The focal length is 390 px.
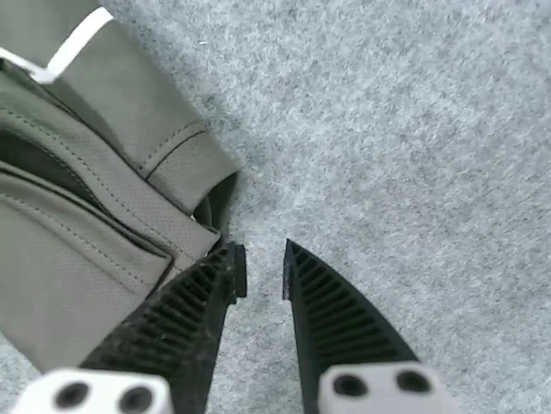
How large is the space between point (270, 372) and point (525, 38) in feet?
0.631

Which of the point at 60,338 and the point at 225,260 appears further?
the point at 60,338

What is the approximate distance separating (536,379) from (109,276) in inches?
9.09

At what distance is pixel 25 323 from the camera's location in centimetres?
15.9

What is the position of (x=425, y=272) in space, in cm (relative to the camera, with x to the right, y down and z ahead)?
(7.5, 3.4, 18.9)

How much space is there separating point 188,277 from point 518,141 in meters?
0.147

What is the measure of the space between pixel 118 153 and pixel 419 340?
17.2 cm

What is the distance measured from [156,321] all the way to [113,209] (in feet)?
0.237

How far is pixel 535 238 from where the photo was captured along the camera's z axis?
0.601ft

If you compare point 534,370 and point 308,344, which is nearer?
point 308,344

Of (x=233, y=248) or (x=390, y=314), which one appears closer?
(x=233, y=248)

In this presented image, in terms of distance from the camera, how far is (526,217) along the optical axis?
0.179 meters

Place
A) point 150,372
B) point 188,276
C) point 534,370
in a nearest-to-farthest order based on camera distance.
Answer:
point 150,372
point 188,276
point 534,370

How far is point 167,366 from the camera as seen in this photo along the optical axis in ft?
0.271

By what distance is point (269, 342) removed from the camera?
20.3 cm

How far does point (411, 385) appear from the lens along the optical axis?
0.249 ft

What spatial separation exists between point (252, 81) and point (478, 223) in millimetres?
120

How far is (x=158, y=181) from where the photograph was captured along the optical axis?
152mm

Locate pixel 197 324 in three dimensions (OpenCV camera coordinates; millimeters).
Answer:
(-18, 30, 96)

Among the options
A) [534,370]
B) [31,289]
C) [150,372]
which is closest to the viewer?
[150,372]

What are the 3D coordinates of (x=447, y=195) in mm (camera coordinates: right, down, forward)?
(79, -3, 175)

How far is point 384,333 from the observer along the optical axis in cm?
9.0

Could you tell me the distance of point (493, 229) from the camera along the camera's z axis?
18.1cm
